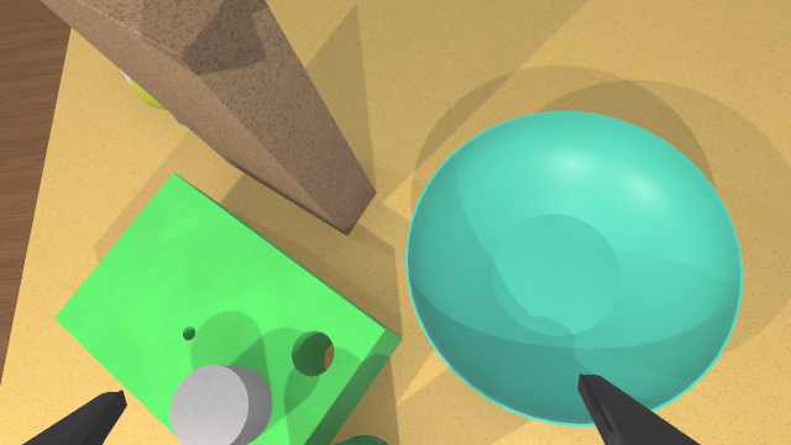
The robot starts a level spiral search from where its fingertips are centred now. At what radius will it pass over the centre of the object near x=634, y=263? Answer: 4.6 in.
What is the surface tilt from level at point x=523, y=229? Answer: 1°.
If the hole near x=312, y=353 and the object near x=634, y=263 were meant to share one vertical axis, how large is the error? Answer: 7.0 in.
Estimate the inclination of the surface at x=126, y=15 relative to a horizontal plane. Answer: 0°.
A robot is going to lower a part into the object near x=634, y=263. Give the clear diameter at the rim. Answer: 8.2 in.
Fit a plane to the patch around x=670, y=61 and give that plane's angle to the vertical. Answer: 90°.
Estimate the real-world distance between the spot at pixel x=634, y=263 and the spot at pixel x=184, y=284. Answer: 12.8 in.
